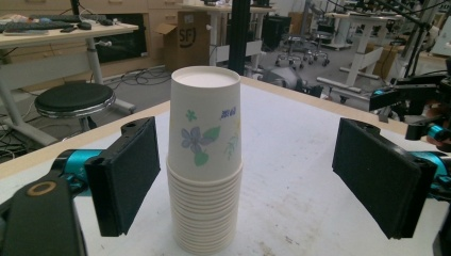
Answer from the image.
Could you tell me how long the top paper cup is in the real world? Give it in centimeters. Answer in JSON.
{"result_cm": 9}
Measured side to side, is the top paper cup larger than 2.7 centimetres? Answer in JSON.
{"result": true}
